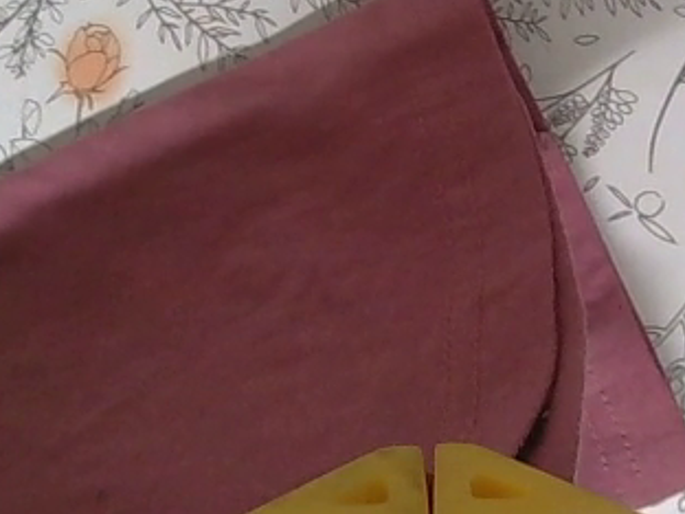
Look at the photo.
If I'm looking through this camera, how far away is pixel (x=161, y=126) in centimeters? A rough figure will do. Number only. 24
Give me the depth of pixel (x=229, y=447). Use centimeters. A rough figure will do. Number only. 24
What distance separates pixel (x=161, y=126) from pixel (x=167, y=383) in centimeters? A rough figure will do. Number only. 7
Using depth, how far is pixel (x=363, y=266) from pixel (x=229, y=447) in centimeters? A rough figure will do. Number only. 6
In this picture, how far from the camera is pixel (x=363, y=266) in centimeters? A rough figure will do. Number only. 23
Quick one: depth of pixel (x=473, y=414) in centimeters? A rough figure will do. Number only. 22
How much distance separates the camera from pixel (x=167, y=383) in centimeters? A rough figure will do. Number only. 24
Find the distance between pixel (x=521, y=409) and the camera. Use centimeters. A rough figure will do. Number only. 22
